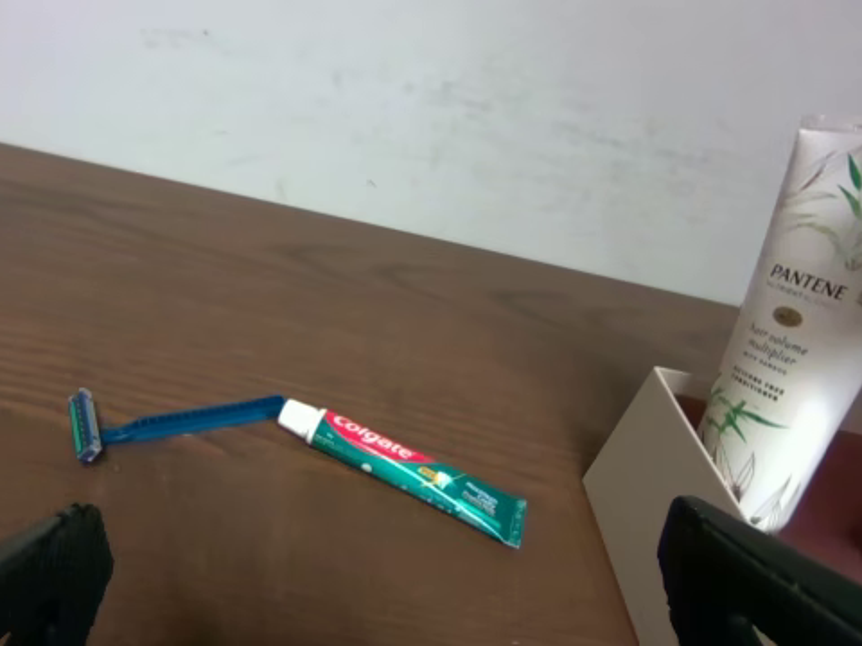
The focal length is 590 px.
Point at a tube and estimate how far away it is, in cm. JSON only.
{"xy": [404, 467], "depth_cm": 31.6}
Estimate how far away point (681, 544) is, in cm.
9.0
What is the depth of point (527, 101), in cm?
55.0
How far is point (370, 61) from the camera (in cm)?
53.3
